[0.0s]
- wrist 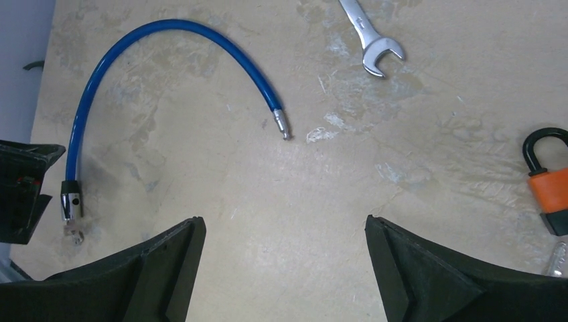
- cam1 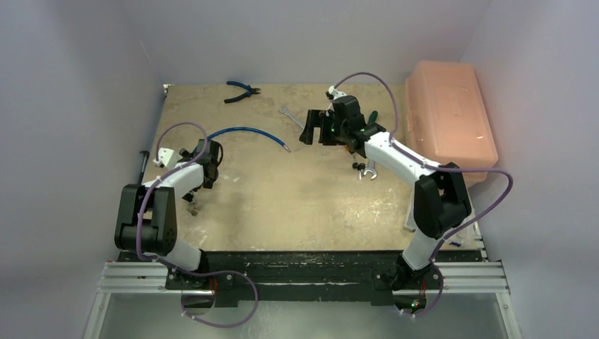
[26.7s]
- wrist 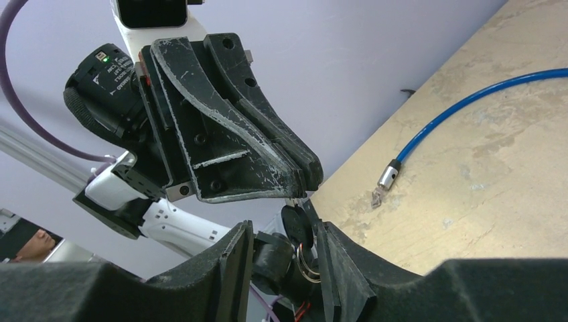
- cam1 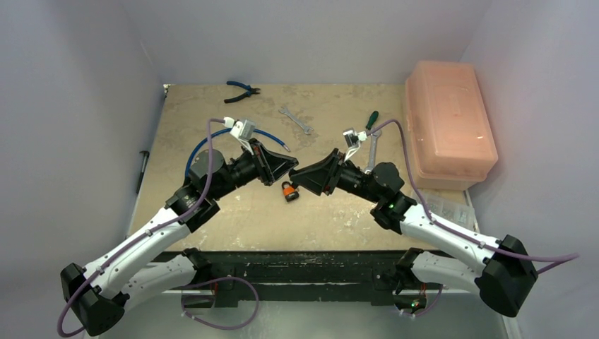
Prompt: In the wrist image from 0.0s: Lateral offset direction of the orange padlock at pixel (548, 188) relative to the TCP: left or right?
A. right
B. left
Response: A

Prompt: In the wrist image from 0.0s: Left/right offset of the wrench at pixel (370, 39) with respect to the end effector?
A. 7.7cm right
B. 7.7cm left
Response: A

